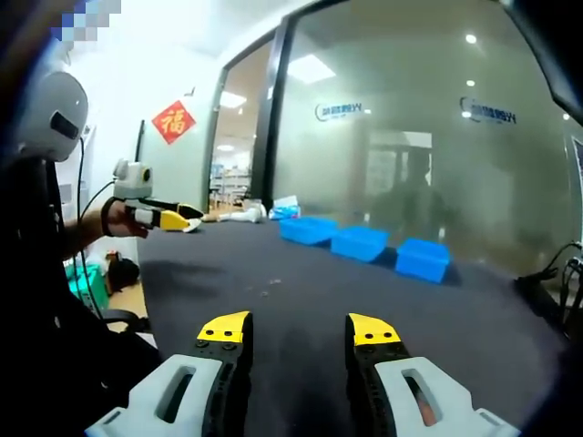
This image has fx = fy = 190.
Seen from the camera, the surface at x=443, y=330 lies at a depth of 17.2 cm.
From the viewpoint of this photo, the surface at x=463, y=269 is 37.2 cm away.
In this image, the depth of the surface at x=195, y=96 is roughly 134.2 cm.
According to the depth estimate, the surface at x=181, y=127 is 136.4 cm from the camera.
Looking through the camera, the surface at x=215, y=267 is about 33.0 cm away.
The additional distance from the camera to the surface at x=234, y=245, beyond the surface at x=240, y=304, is 24.0 cm.
